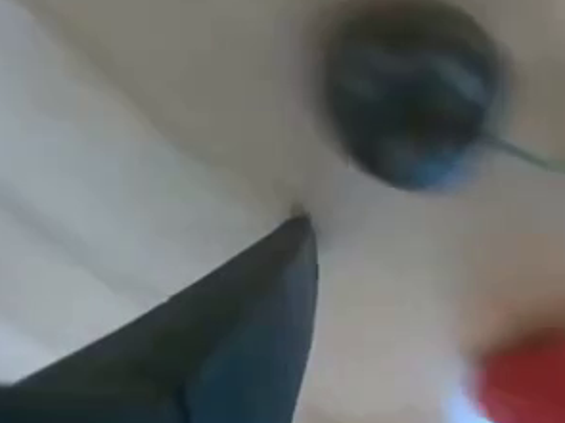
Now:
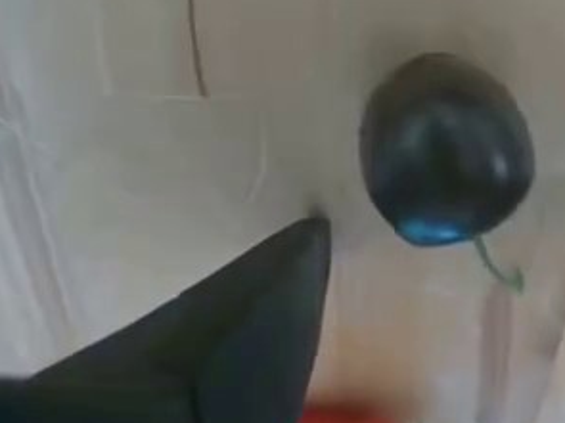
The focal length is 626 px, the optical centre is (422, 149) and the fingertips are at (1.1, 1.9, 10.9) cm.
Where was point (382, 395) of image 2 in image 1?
[557, 314]
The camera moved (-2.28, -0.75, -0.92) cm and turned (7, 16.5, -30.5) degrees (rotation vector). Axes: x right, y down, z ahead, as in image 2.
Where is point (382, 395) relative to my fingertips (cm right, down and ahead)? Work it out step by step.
In image 1: (557, 314)
Lens distortion: small
With the camera's turn undone = (557, 314) rotated by (-7, -16.5, 30.5) degrees = (257, 396)
Disparity in x = 257 - 382 = -125 px
Pixels from centre = 257 - 422 = -165 px
Depth = (focal length * move right - pixels from centre * move ahead) / disparity = (626 * (-2.28) - (-165) * (-0.92)) / (-125) = (-1427.28 - 151.8) / (-125) = -1579.08 / (-125) = 12.6 cm
Right of the camera = (x - centre x) * depth / focal length = (382 - 422) * 12.6 / 626 = -0.8 cm
Down from the camera = (y - centre y) * depth / focal length = (395 - 149) * 12.6 / 626 = 5.0 cm
From the fingertips = (right, down, depth) - fingertips = (-0.8, 5.0, 12.6) - (1.1, 1.9, 10.9) = (-1.9, 3.1, 1.7) cm
Would the fingertips close on that exact spot? no
